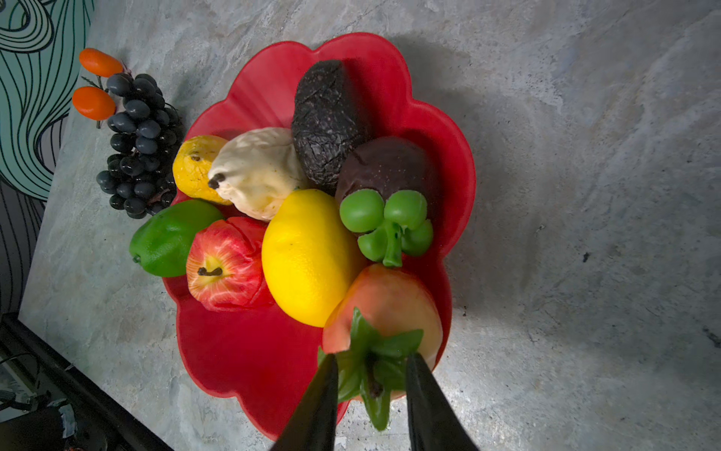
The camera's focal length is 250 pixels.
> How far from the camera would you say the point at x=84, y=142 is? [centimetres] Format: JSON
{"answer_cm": 42.5}
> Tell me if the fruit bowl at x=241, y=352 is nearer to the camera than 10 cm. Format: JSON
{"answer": false}
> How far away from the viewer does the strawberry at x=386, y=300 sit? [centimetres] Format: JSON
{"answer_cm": 10.6}
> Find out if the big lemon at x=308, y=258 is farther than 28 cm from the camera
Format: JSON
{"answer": false}
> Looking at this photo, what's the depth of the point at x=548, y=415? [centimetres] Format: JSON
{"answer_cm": 14.5}
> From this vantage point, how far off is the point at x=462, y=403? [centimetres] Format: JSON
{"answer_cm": 16.2}
